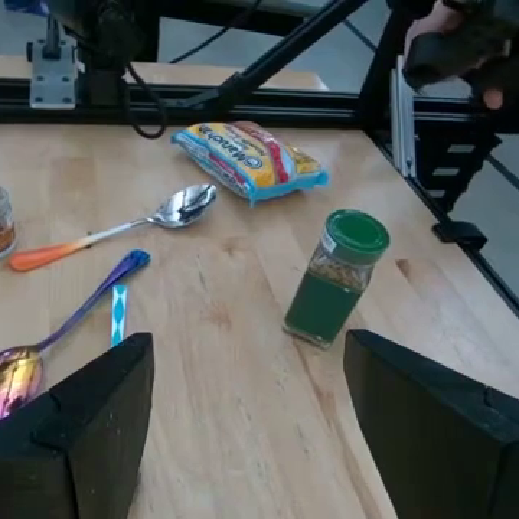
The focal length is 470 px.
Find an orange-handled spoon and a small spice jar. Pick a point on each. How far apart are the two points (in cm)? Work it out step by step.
Orange-handled spoon: pixel (185, 208), depth ~ 44.6 cm
Small spice jar: pixel (353, 242), depth ~ 30.8 cm
Difference across the image ~ 12.3 cm
Depth difference = 44.6 - 30.8 = 13.8 cm
Distance = sqrt(difference across the image**2 + depth difference**2) = sqrt(12.3**2 + 13.8**2) = 18.5 cm
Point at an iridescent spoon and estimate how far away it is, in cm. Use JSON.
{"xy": [5, 384], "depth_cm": 30.2}
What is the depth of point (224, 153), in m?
0.480
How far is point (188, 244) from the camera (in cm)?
43.6
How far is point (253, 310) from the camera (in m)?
0.393
